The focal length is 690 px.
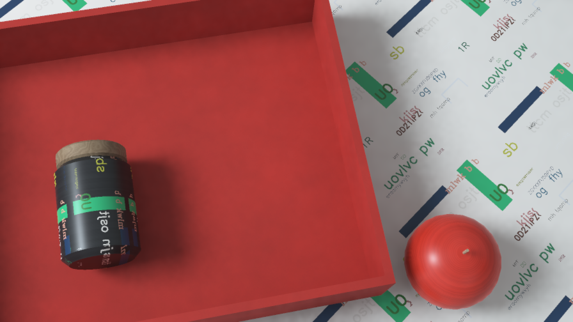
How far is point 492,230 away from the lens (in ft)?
2.171

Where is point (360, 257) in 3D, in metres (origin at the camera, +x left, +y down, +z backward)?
(-0.070, 0.091, -0.646)

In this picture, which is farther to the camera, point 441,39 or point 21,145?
point 441,39

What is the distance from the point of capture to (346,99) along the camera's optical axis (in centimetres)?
61.9

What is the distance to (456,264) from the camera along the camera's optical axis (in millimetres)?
573

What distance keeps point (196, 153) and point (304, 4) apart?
0.186 m

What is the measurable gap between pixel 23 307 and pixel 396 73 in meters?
0.427

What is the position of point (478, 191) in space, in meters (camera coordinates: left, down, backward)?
(-0.188, 0.030, -0.674)

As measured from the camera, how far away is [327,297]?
57.4 cm

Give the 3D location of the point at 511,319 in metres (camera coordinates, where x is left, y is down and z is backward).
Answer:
(-0.208, 0.147, -0.635)

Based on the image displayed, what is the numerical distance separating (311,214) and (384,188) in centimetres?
7.7

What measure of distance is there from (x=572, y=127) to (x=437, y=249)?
0.756 ft

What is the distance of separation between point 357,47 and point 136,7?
0.230m

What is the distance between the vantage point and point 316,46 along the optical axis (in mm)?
716

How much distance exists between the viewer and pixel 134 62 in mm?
703

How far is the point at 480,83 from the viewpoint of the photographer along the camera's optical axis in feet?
2.335

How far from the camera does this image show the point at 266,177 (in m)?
0.669

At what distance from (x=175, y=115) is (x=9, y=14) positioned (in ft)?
0.698

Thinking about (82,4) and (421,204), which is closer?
(421,204)

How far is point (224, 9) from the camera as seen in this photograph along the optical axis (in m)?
0.670
